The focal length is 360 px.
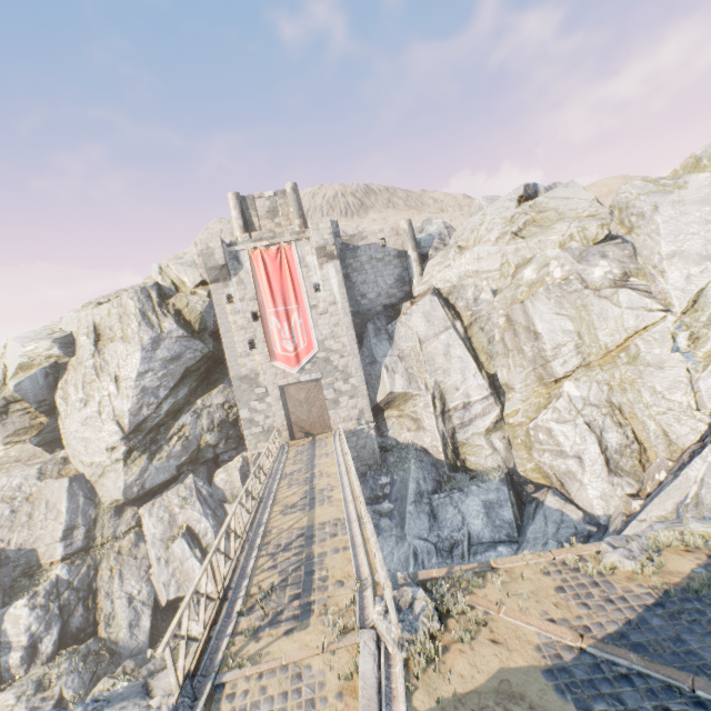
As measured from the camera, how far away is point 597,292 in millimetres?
18797

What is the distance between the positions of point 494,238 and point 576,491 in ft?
55.0

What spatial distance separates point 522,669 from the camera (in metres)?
6.04

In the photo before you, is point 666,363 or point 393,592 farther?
point 666,363

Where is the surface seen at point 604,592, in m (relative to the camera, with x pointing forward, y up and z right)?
(7.21, -4.81, 5.06)

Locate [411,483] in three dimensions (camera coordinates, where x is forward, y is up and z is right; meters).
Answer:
(22.48, -8.12, 3.55)

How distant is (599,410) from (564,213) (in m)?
14.3

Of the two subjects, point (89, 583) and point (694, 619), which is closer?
point (694, 619)

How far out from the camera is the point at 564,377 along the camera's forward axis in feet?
62.7

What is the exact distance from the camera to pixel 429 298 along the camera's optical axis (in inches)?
1039

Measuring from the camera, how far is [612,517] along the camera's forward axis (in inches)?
631

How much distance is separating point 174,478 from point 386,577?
74.6ft

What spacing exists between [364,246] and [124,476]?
23.4m

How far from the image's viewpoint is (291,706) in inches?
250

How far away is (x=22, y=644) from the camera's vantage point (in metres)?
18.7

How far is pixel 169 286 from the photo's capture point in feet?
90.5

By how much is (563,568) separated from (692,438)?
11.5 meters

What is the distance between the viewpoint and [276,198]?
29.7m

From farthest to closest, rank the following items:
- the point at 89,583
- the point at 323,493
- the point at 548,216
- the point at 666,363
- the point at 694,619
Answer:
the point at 548,216
the point at 89,583
the point at 666,363
the point at 323,493
the point at 694,619

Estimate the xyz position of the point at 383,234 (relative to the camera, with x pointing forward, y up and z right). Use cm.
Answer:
(2845, 965, 227)

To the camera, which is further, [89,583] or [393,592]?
[89,583]

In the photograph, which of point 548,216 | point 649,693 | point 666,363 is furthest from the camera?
point 548,216

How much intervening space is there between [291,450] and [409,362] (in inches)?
405
